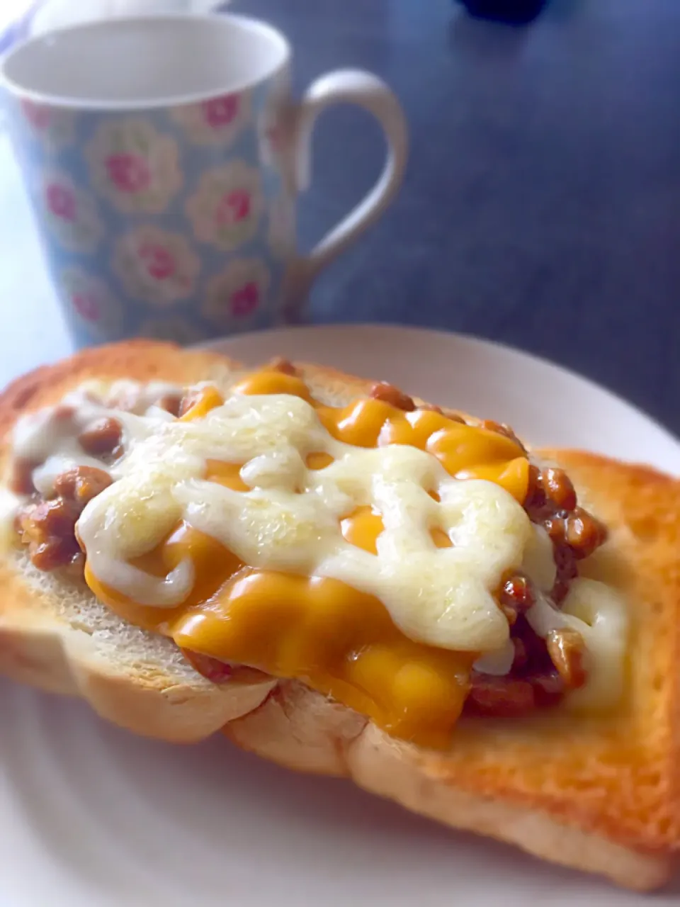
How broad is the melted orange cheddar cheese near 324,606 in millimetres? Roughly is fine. About 82 mm, judging by the image.
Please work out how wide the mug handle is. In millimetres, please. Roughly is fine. The mug handle: about 29 mm.
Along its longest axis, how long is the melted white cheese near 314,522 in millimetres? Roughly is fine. It's about 128 mm long.
